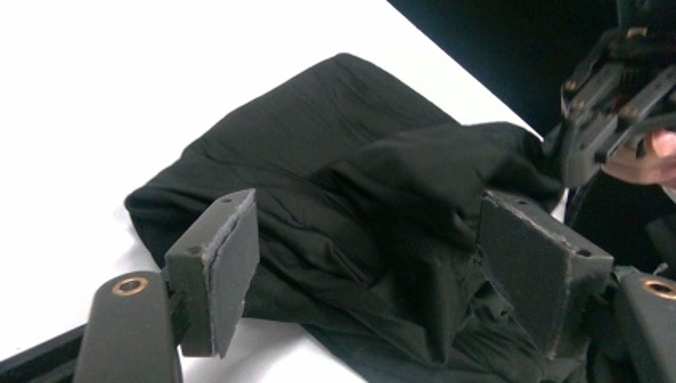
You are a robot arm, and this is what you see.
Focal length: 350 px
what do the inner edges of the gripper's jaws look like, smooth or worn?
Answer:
worn and rough
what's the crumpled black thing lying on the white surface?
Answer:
it's a piece of black cloth, maybe a garment.
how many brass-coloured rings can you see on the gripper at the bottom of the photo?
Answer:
there are two, one on each side.
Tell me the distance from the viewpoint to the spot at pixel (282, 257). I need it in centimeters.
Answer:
13.9
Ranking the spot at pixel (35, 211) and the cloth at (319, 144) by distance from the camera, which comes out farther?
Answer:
cloth at (319, 144)
